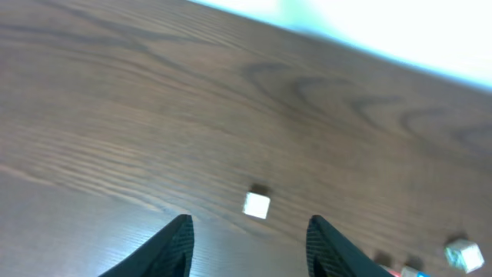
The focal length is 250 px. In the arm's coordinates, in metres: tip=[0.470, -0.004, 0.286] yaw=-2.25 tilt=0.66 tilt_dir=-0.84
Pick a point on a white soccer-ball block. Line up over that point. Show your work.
White soccer-ball block: pixel (257, 203)
Where the gripper would land: (223, 196)
Error right in the picture ≈ 0.048 m
Error up in the picture ≈ -0.009 m
Picture right, in the arm's axes = (cos(yaw), sin(yaw)) = (cos(-2.25), sin(-2.25)) = (-0.628, -0.778)
Picture up, in the arm's axes = (-sin(yaw), cos(yaw)) = (0.778, -0.628)
Move = error right × picture right + error up × picture up = 0.048 × (-0.628, -0.778) + (-0.009) × (0.778, -0.628) = (-0.037, -0.032) m
Goal = tip + move = (0.470, -0.004) + (-0.037, -0.032) = (0.433, -0.036) m
Length of the move = √((-0.037)² + (-0.032)²) = 0.049 m
Lined up before moving (within 0.02 m)? 0.049 ≥ 0.02, so no
